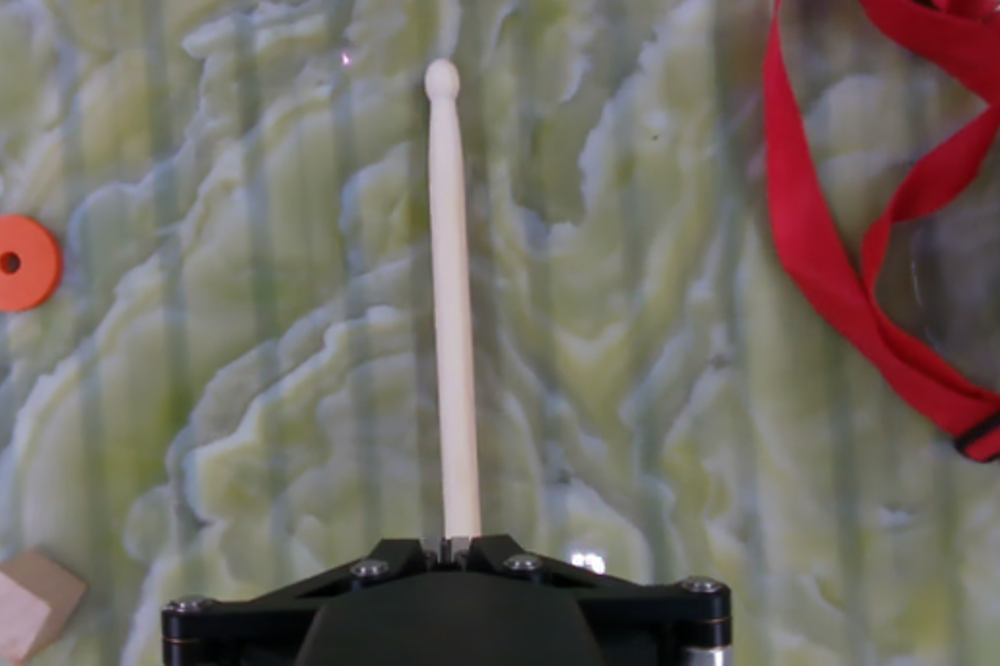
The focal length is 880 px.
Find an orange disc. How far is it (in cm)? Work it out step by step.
Position in the image: (14, 259)
Endpoints: (13, 217), (13, 310)
Apparent size = 310 − 217 = 93 px
Physical size ≈ 4.1 cm
Distance from the camera = focal length × physical size / apparent size = 880 × 4.1 / 93 = 38.8 cm
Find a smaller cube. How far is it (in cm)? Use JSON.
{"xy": [28, 596], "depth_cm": 35.6}
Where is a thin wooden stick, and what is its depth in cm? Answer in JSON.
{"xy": [448, 191], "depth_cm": 36.7}
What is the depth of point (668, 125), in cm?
37.3
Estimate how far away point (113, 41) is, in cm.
38.8
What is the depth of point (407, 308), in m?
0.380
